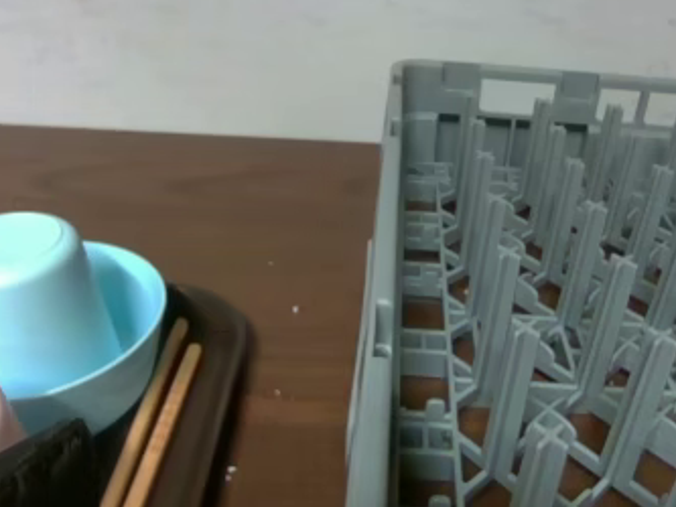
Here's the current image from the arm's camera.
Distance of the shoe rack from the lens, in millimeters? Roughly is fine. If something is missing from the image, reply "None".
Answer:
None
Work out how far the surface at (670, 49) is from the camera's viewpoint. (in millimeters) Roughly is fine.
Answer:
Approximately 553 millimeters.
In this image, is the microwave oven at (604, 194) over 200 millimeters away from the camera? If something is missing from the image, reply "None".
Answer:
None
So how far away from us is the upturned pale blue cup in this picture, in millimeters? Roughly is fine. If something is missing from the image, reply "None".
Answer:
Approximately 275 millimeters.
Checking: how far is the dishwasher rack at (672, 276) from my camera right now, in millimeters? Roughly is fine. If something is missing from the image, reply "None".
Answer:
Approximately 338 millimeters.
